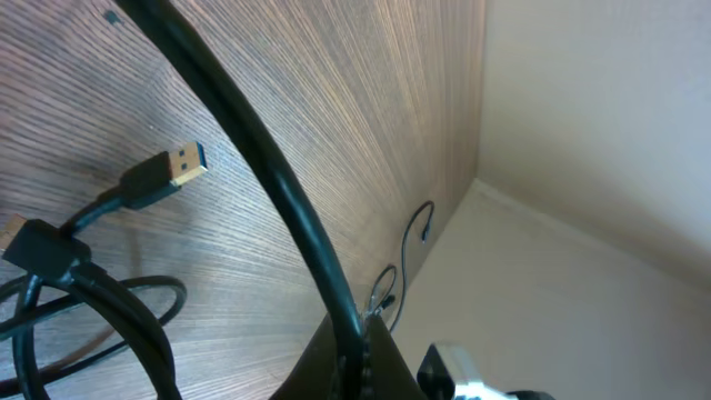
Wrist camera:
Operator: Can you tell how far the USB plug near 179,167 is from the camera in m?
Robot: 0.129 m
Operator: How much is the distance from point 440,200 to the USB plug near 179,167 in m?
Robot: 0.690 m
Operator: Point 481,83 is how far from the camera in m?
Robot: 0.596 m
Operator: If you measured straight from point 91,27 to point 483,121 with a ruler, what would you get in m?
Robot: 0.696 m
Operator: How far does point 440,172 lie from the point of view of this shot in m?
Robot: 0.657 m
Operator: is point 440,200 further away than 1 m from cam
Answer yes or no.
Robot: no
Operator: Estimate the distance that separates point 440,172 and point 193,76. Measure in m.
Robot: 0.627 m
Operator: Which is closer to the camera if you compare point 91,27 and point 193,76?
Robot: point 193,76
